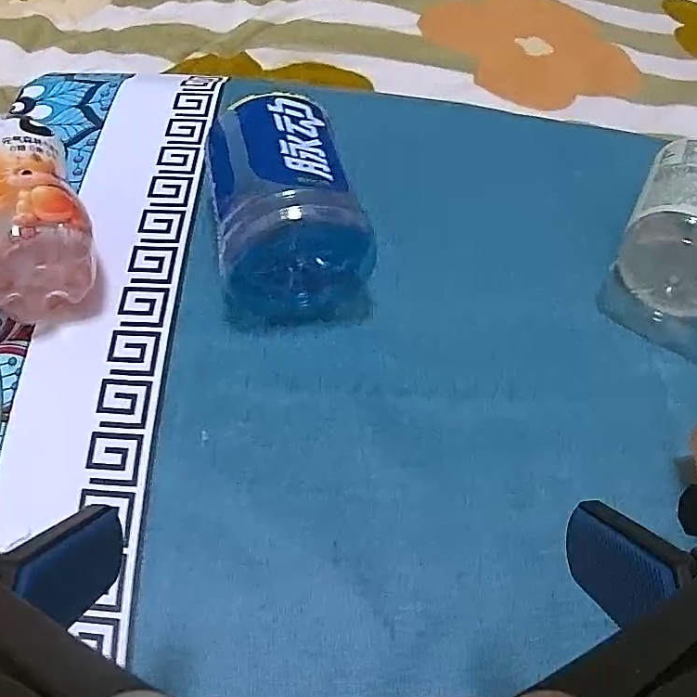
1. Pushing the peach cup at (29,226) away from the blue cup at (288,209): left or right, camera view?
Left.
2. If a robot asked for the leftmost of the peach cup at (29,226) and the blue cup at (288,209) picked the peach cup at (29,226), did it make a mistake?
No.
